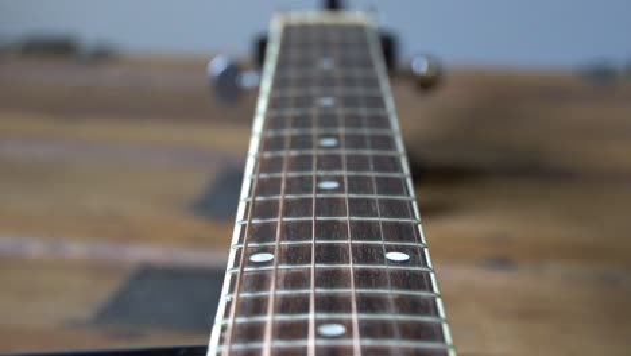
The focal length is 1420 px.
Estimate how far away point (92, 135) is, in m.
0.619
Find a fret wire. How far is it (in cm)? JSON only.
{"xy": [345, 343], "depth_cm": 33.9}
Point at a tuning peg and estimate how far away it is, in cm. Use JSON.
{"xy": [229, 78], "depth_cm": 59.3}
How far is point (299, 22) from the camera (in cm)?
60.0
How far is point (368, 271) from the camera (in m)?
0.364
